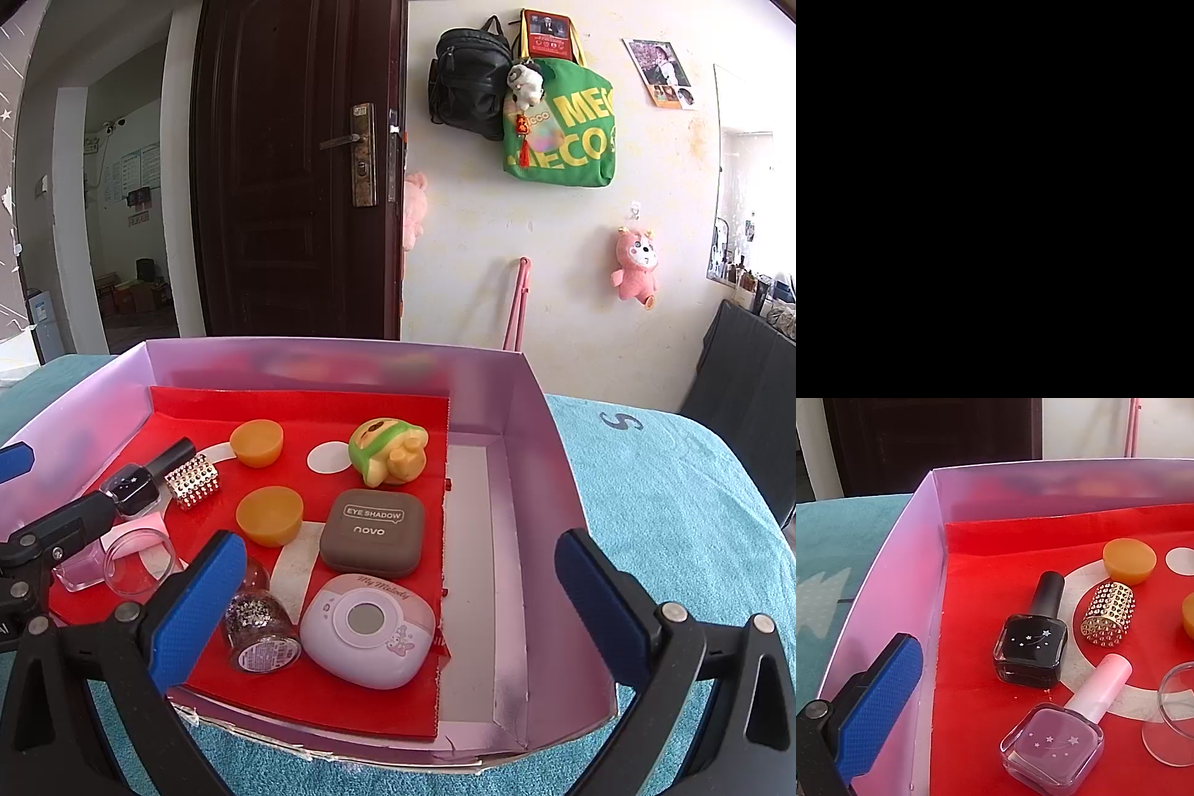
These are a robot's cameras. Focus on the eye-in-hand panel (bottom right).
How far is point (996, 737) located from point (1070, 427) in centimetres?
115.6

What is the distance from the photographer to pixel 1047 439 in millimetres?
1107

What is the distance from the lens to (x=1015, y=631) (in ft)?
0.577

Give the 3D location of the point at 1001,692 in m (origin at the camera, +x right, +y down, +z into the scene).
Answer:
(0.002, 0.050, 0.172)

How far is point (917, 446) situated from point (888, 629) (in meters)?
0.958

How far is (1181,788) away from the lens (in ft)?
0.380

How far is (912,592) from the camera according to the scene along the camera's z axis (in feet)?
0.620

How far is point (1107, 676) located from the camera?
151 millimetres

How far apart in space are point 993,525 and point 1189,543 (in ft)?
0.513

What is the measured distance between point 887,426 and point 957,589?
3.119ft

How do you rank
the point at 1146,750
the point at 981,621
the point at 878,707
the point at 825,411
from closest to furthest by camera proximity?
1. the point at 878,707
2. the point at 1146,750
3. the point at 981,621
4. the point at 825,411

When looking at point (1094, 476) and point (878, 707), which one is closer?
point (878, 707)

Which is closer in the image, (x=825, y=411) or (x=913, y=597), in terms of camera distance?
(x=913, y=597)

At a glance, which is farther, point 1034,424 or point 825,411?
point 825,411

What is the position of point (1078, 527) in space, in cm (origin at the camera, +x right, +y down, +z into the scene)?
(6.1, -5.1, 24.0)

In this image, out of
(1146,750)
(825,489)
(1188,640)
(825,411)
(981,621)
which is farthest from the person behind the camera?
(825,489)

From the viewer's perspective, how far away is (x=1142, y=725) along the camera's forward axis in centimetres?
14.4

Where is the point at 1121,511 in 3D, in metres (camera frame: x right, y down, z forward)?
(0.095, -0.063, 0.235)

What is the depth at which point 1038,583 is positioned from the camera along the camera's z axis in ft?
0.687

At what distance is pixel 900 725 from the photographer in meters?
0.144

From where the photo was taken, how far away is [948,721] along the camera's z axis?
16.2 cm

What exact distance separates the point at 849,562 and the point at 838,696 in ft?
0.716

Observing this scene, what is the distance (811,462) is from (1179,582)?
4.849 feet
